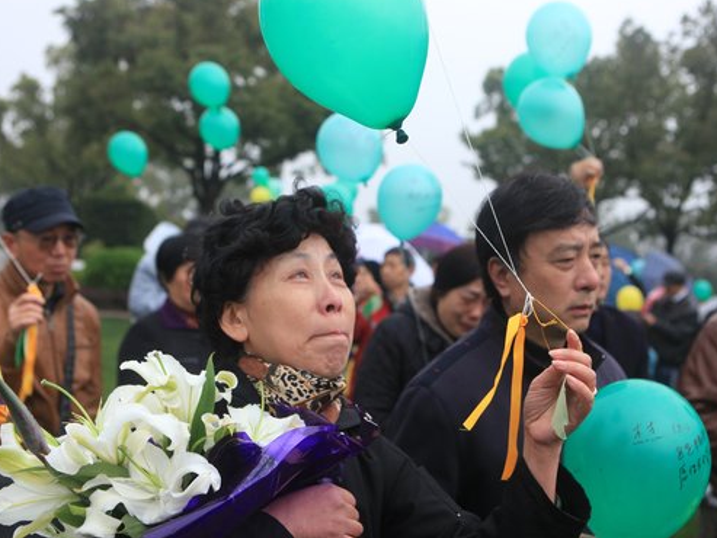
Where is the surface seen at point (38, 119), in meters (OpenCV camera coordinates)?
(-13.12, -6.11, 32.88)

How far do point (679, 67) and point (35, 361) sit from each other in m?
29.0

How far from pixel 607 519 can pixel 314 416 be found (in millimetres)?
932

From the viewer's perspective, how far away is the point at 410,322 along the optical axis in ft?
14.2

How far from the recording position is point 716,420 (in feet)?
11.0

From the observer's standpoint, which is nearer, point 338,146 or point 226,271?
point 226,271

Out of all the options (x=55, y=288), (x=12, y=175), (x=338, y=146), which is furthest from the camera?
(x=12, y=175)

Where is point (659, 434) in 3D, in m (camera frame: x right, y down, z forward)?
(0.79, 0.43, 2.10)

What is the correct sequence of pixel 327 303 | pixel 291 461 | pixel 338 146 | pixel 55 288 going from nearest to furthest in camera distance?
pixel 291 461 → pixel 327 303 → pixel 55 288 → pixel 338 146

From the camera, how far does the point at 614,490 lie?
83.5 inches

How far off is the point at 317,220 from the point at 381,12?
0.54 m

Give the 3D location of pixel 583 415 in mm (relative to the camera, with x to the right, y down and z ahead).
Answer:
(492, 319, 1752)

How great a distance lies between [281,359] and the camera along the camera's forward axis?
186 centimetres

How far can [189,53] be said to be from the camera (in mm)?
26232

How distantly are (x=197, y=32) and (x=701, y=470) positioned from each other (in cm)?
2711

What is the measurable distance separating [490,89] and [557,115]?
92.0 feet

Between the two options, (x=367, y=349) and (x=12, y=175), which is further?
(x=12, y=175)

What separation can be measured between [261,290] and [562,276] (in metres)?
0.93

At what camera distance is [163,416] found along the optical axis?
4.81 ft

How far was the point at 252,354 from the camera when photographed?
1.94 metres

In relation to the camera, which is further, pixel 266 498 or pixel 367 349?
pixel 367 349

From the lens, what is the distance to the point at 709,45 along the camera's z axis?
1106 inches

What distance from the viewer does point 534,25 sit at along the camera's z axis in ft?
15.4
